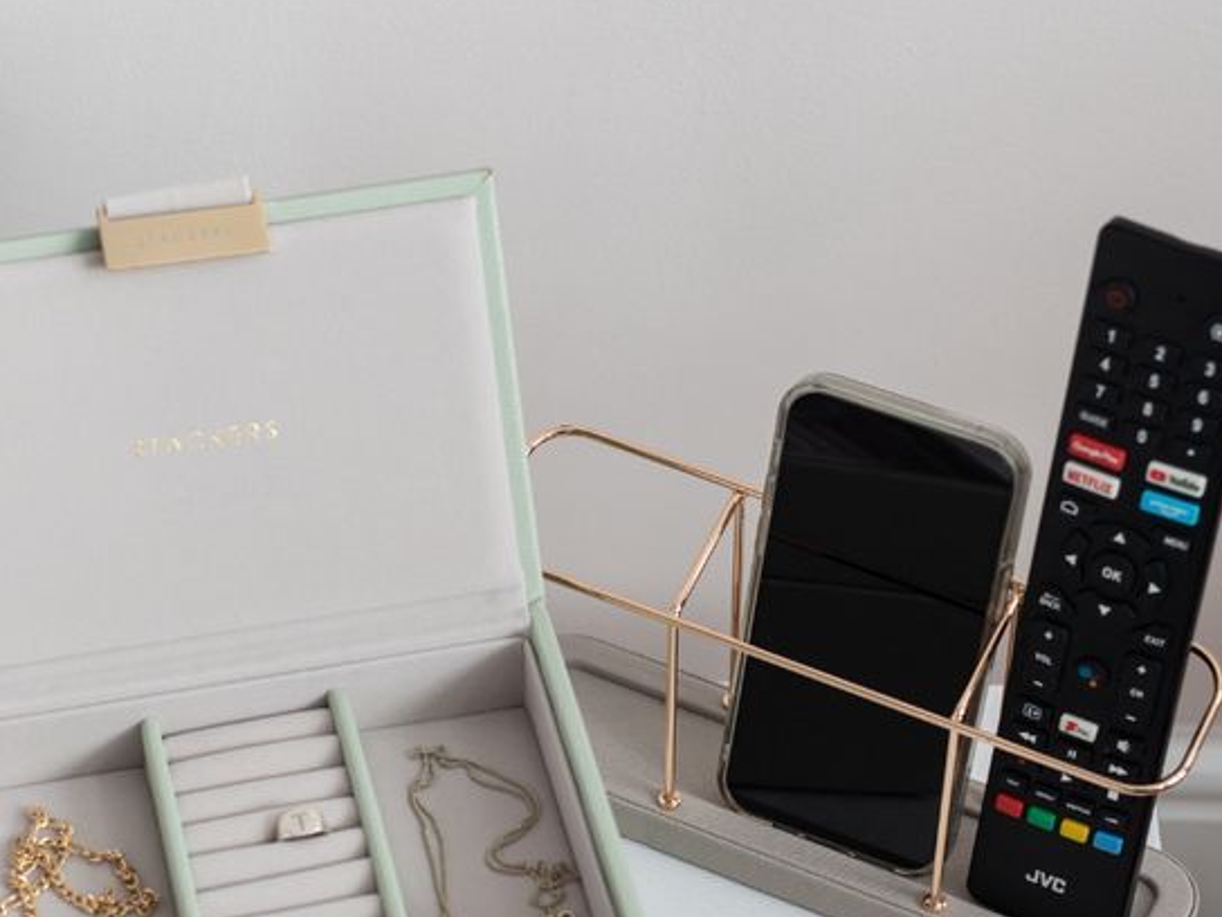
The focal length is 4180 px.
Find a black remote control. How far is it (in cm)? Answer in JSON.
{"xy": [1117, 576], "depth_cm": 104.7}
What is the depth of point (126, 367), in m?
1.041
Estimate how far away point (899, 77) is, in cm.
119.9
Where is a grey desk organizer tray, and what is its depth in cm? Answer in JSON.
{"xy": [814, 875], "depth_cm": 112.5}
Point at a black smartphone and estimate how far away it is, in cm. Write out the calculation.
Position in the image: (868, 612)
Opposite edges: (830, 841), (904, 398)
Span in the image = sqrt((904 - 830)^2 + (841 - 398)^2) = 449 px
Actual span: about 11.7 cm
Distance from the camera = focal length * actual span / span in the image = 4180 * 11.7 / 449 = 108.9 cm
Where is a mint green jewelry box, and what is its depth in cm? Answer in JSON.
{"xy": [254, 621], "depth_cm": 108.6}
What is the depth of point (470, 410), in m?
1.064
